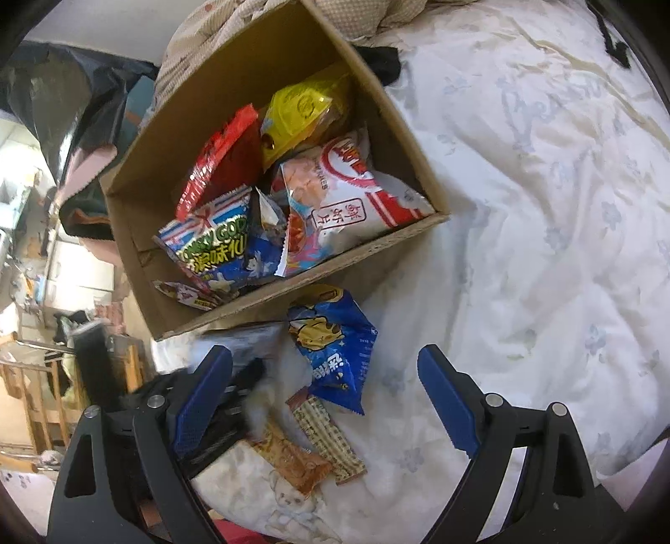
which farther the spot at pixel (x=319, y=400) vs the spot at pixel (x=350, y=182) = spot at pixel (x=319, y=400)
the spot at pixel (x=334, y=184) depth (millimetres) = 150
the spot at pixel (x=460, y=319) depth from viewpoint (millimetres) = 165
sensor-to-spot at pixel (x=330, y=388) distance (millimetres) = 177
